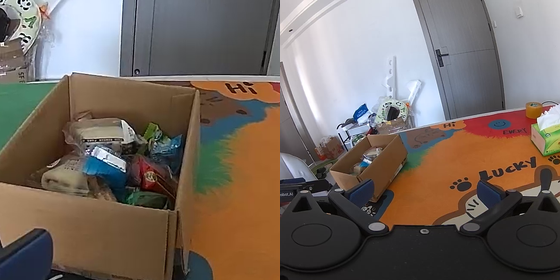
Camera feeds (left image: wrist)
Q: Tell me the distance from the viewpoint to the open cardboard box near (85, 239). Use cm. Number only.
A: 30.1
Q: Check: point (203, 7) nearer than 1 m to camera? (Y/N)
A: N.
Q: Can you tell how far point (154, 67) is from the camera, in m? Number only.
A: 2.212
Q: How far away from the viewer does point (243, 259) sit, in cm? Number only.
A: 36.3
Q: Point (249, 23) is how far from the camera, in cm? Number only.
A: 213.6
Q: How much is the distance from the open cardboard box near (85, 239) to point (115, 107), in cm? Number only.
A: 20.1
